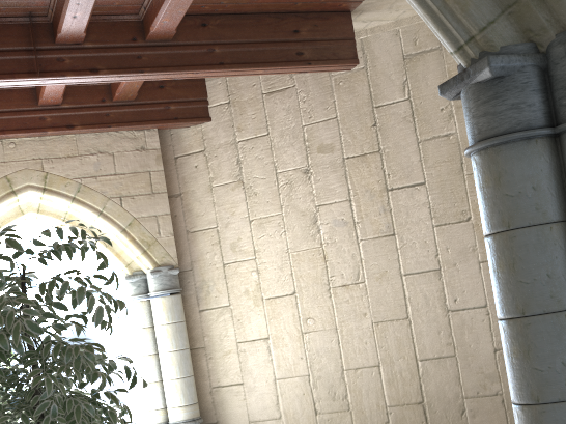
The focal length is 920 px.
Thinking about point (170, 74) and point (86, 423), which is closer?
point (86, 423)

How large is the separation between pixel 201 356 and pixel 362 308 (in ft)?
5.08

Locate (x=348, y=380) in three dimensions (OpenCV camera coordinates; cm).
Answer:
(53, 137, 734)

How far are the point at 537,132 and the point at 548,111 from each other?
0.28ft

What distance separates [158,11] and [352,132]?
2103 mm

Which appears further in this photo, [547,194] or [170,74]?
[170,74]

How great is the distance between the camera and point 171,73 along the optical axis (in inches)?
252

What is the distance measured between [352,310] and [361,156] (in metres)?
1.24

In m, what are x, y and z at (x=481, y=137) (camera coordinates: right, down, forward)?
(0.53, -0.20, 2.45)

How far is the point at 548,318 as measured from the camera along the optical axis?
233 cm

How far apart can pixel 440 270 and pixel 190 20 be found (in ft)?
8.57

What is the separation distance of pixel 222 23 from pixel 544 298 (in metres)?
4.61

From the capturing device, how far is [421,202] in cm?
714

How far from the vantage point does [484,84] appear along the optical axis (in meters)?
2.43

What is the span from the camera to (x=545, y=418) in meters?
2.32

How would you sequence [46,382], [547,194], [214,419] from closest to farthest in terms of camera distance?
[547,194] → [46,382] → [214,419]

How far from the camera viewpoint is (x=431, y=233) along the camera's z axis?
7.10 m

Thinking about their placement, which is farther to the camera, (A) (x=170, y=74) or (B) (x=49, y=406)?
(A) (x=170, y=74)

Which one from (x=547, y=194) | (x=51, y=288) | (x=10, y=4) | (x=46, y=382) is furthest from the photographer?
(x=10, y=4)

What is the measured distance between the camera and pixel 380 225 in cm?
728

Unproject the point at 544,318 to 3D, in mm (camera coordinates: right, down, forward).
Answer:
(680, 276, 2334)

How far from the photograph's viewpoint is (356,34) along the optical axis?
7.44 meters

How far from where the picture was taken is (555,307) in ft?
7.65
